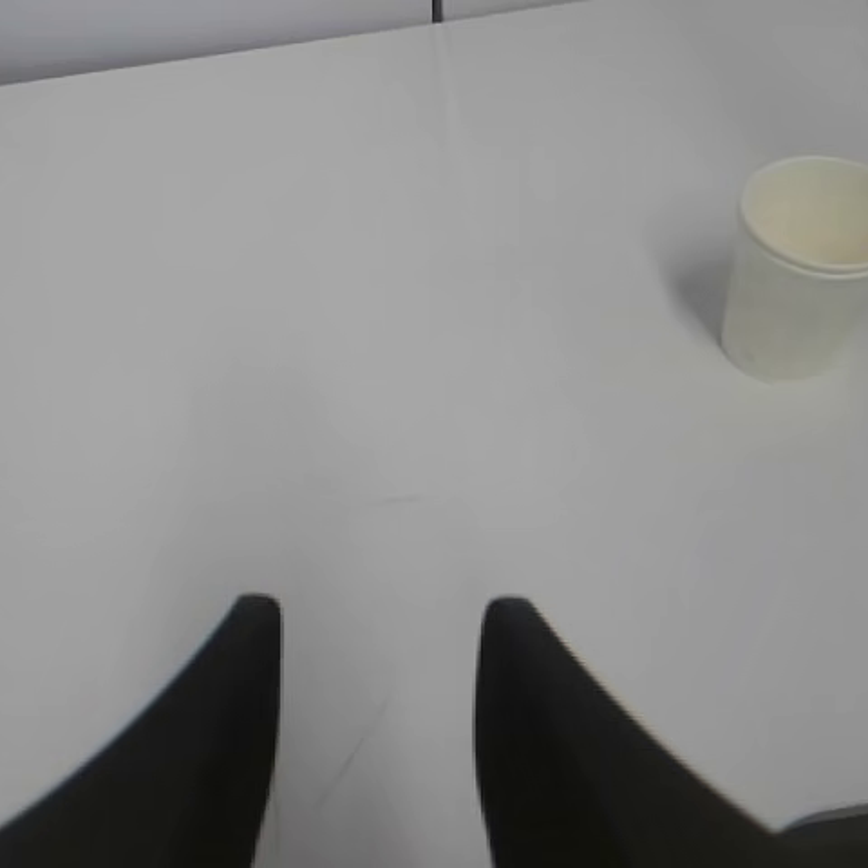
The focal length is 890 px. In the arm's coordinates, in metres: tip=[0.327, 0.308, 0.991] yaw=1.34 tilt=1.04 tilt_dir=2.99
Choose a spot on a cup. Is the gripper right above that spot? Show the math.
Cup: at (829, 221)
Where the gripper would land: below the image
Offset right in the image ≈ 0.185 m
Offset up in the image ≈ 0.274 m
Image right, in the arm's axes = (cos(yaw), sin(yaw)) = (cos(1.34), sin(1.34)) = (0.229, 0.973)
Image up, in the arm's axes = (-sin(yaw), cos(yaw)) = (-0.973, 0.229)
Move = offset right × image right + offset up × image up = 0.185 × (0.229, 0.973) + 0.274 × (-0.973, 0.229) = (-0.224, 0.243) m
Goal = tip + move = (0.327, 0.308) + (-0.224, 0.243) = (0.103, 0.551) m
Distance to move = √((-0.224)² + 0.243²) = 0.330 m
Lined up (within 0.02 m)? 0.330 ≥ 0.02, so no
